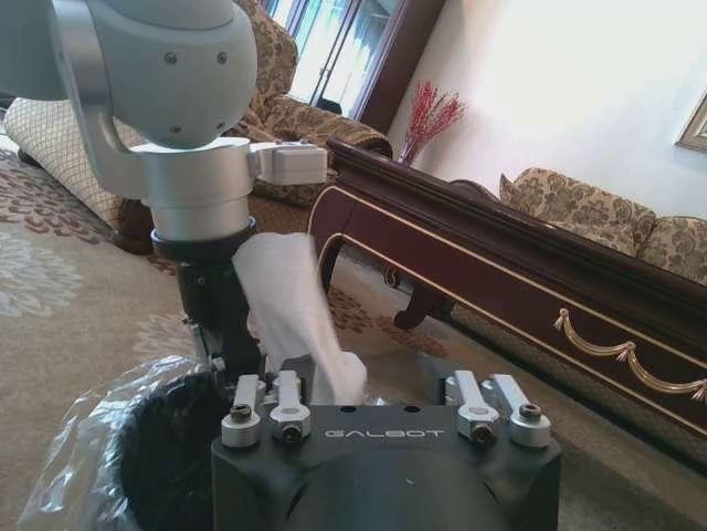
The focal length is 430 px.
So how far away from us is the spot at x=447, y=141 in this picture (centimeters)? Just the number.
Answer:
308.6
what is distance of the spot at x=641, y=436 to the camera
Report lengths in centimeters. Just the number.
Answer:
163.3
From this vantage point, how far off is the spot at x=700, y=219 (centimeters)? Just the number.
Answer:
214.2
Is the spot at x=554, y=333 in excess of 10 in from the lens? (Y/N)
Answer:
Y
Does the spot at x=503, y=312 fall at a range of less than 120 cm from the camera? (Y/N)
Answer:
Y
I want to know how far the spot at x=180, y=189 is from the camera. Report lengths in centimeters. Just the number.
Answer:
25.1
